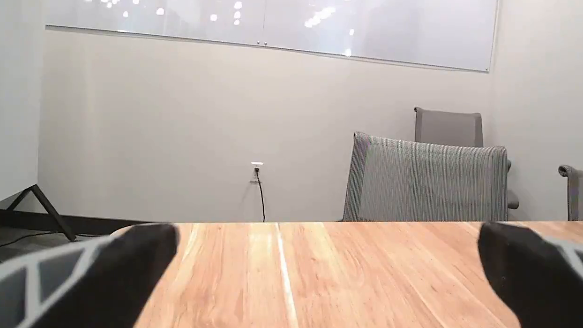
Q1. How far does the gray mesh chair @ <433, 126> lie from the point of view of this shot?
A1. 2821 millimeters.

